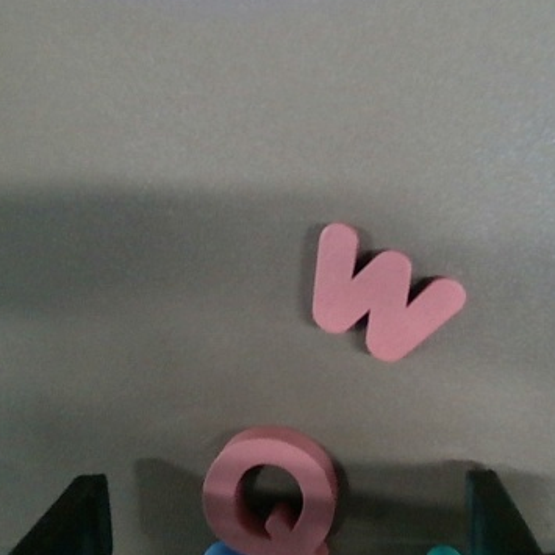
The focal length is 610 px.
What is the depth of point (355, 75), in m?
0.14
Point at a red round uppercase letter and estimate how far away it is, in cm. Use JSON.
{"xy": [285, 540], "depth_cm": 14.8}
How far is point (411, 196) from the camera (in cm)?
14.4
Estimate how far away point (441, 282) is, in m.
0.14
